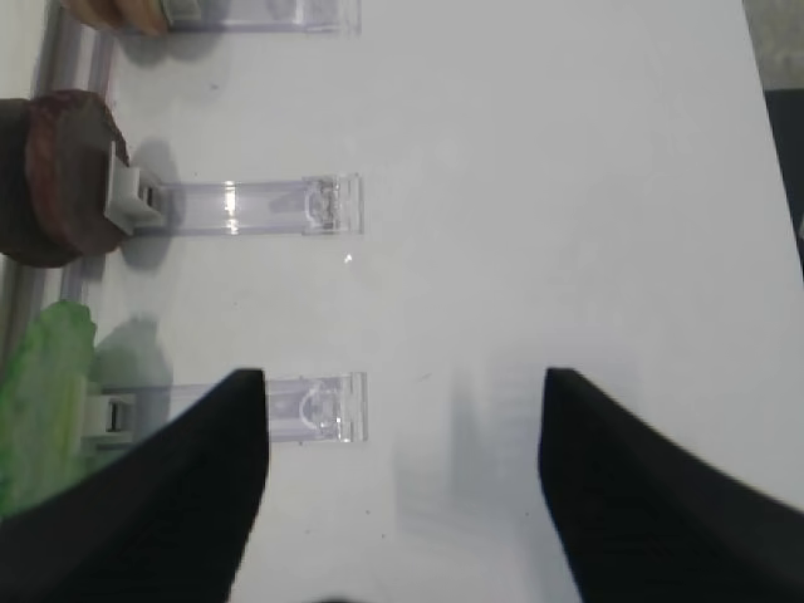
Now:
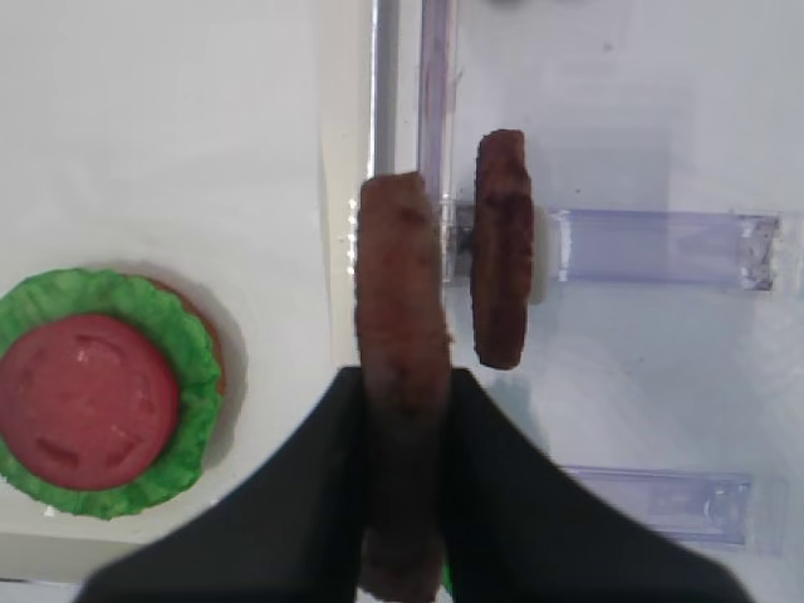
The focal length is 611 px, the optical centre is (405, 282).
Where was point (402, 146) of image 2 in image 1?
hidden
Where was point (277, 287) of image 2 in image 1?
out of view
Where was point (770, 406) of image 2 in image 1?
[349, 319]
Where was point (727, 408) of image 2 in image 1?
[316, 324]
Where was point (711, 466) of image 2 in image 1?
[307, 373]
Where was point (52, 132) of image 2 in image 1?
out of view
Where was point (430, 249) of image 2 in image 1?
moved
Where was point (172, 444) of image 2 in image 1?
out of view
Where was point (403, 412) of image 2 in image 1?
moved
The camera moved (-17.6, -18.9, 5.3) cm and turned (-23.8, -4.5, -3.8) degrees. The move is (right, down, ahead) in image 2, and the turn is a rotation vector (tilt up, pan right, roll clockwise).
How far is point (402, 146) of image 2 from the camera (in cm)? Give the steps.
In image 1: hidden, so can't triangulate
Depth ~ 28.6 cm
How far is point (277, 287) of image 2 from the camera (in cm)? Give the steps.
In image 1: out of view, so can't triangulate
Depth ~ 29.7 cm
